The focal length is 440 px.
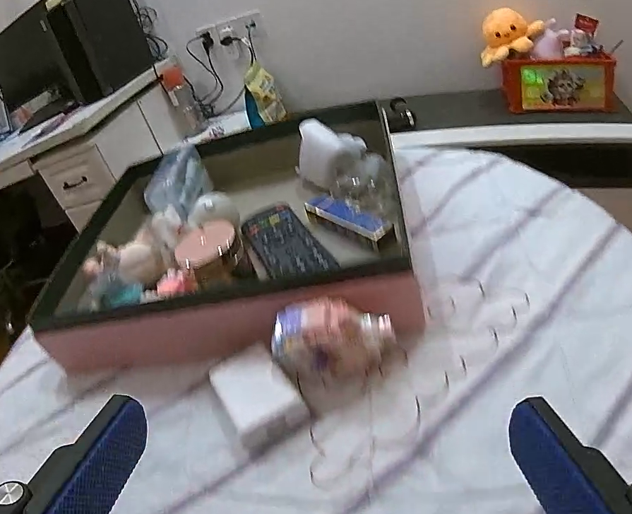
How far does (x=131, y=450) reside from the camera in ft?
0.312

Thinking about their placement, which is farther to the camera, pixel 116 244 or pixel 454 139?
pixel 454 139

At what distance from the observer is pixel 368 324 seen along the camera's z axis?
0.708 feet

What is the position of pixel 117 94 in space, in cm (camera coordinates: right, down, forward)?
(-60.1, -49.7, 116.1)

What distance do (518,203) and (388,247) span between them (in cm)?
10.7

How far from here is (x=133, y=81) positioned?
125.0cm

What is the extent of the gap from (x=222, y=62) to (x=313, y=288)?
4.558 feet

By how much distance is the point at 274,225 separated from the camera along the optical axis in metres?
0.341

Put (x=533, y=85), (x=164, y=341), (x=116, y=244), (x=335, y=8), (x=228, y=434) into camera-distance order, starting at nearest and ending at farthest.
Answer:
(x=228, y=434), (x=164, y=341), (x=116, y=244), (x=533, y=85), (x=335, y=8)

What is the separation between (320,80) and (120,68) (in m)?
0.667

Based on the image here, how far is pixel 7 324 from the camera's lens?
1595 millimetres

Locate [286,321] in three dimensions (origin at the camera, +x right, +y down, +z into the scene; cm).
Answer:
(-1.5, 3.3, 22.0)

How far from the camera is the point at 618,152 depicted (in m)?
0.914

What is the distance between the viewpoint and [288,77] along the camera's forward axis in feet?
4.569

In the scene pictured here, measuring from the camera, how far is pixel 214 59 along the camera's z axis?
1.386 metres

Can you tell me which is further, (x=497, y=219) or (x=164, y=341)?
(x=497, y=219)

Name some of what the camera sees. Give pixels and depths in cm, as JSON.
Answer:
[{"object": "box", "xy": [235, 334], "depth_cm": 25.3}, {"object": "patterned can", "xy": [330, 341], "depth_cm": 21.2}, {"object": "remote", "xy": [288, 246], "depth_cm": 31.1}, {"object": "pink tin", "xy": [207, 246], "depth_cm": 27.5}, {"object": "white block", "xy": [260, 398], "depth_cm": 21.9}]

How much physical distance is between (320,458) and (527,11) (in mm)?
1352
